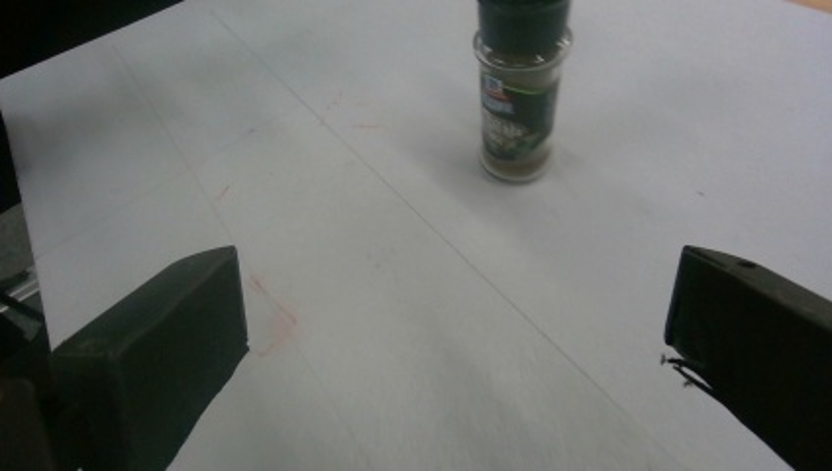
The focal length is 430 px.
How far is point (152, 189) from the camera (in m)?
0.285
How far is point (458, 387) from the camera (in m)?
0.184
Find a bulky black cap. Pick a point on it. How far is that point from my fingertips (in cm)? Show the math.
Where the fingertips would meet: at (449, 260), depth: about 11.2 cm
Bulky black cap: at (520, 24), depth: about 16.6 cm
Forward = object depth - fingertip depth = 16.6 - 11.2 = 5.4 cm
Right of the fingertips: about 3.3 cm
Down from the fingertips: about -8.9 cm
Distance = sqrt(forward^2 + right^2 + down^2) = sqrt(5.4^2 + 3.3^2 + (-8.9)^2) = 10.9 cm
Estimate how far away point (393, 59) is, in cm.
32.6
